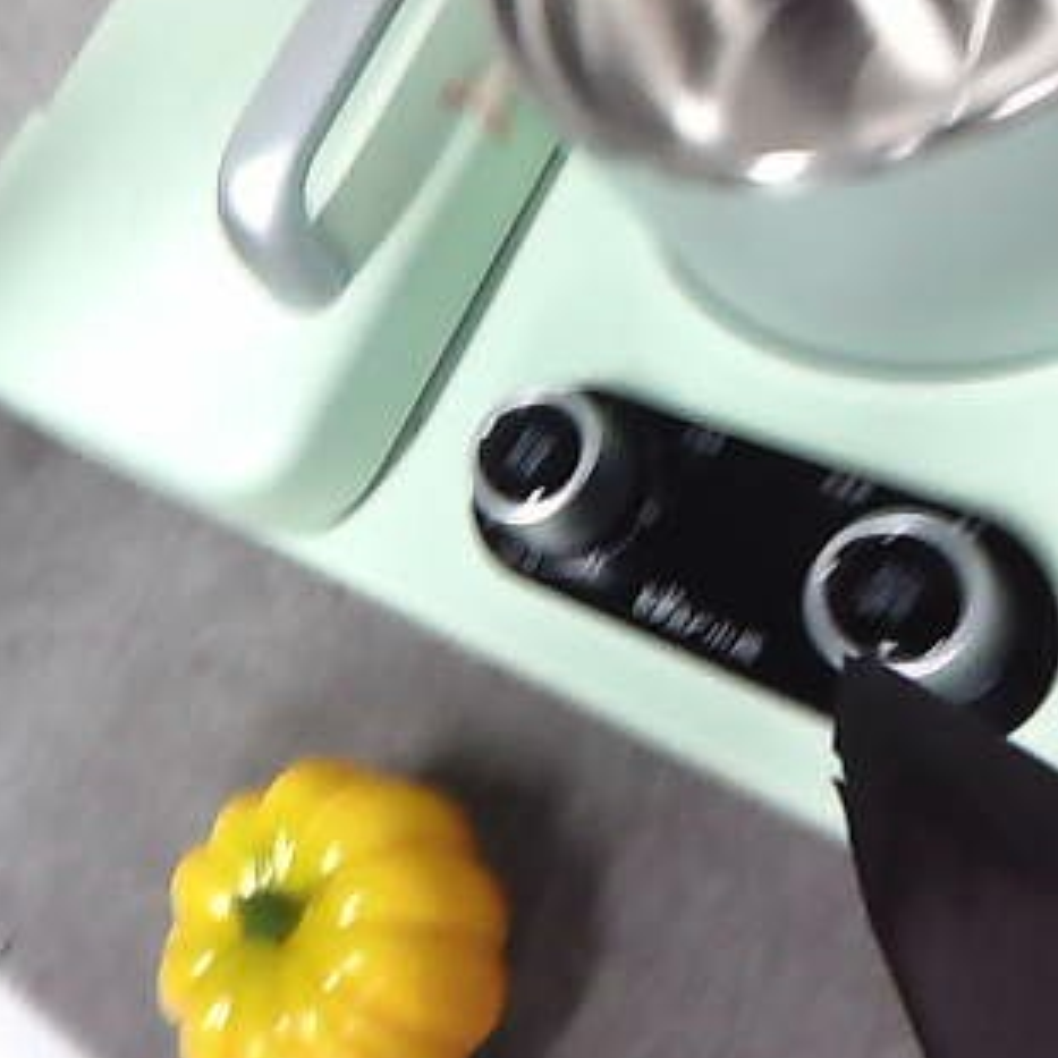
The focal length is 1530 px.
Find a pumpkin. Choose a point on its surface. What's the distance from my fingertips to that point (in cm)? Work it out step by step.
Where the fingertips would meet: pixel (393, 714), depth ≈ 12.3 cm
Pumpkin: pixel (328, 954), depth ≈ 33.7 cm
Ahead = object depth − fingertip depth = 33.7 − 12.3 = 21.4 cm
Right of the fingertips ≈ -1.3 cm
Down from the fingertips ≈ 10.4 cm
Straight-line distance = √(ahead² + right² + down²) = √(21.4² + (-1.3)² + 10.4²) = 23.8 cm
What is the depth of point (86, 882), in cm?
44.1
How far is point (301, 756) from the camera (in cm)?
42.4
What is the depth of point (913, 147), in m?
0.25
